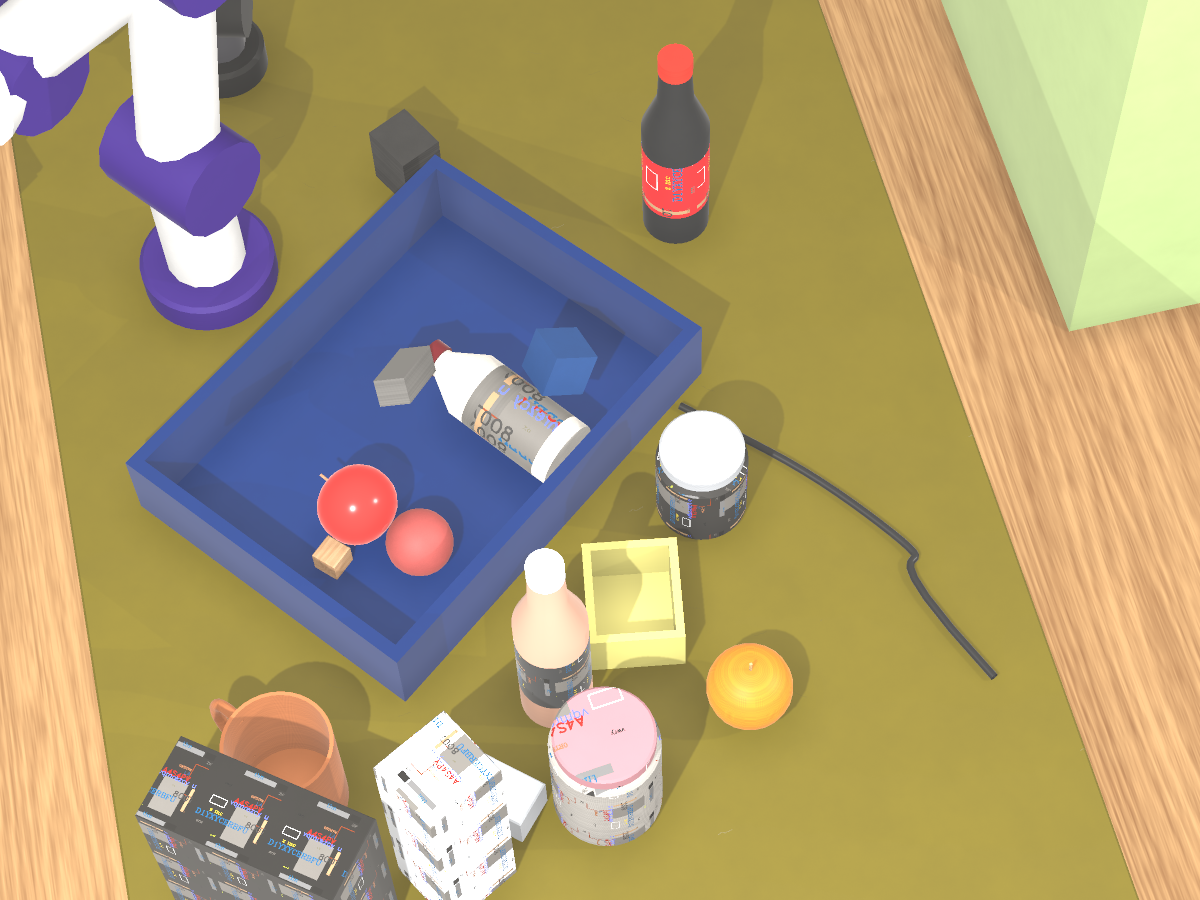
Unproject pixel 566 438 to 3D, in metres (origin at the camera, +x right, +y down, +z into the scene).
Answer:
(-0.028, -0.010, 2.205)

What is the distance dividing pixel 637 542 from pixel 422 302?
335mm

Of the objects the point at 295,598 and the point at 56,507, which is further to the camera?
the point at 56,507

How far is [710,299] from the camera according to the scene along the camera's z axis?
7.730ft

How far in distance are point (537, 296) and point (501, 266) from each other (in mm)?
46

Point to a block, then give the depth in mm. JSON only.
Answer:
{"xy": [401, 149], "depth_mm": 2366}

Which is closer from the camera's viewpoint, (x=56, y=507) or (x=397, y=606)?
(x=397, y=606)

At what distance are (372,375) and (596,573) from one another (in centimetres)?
28.2

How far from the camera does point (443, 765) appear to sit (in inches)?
75.41

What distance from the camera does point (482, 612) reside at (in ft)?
7.22

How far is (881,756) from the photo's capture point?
213.3cm

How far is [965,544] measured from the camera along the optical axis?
222.7 cm

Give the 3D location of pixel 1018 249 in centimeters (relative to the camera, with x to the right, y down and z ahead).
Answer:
(51.5, -24.7, 324.1)

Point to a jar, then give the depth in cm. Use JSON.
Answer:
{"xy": [606, 766], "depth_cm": 199.8}

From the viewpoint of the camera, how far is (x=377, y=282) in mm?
2371

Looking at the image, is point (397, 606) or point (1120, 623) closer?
point (397, 606)

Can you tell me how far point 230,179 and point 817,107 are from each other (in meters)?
0.58

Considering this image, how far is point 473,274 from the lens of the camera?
2.37 meters

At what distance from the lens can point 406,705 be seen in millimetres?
2166
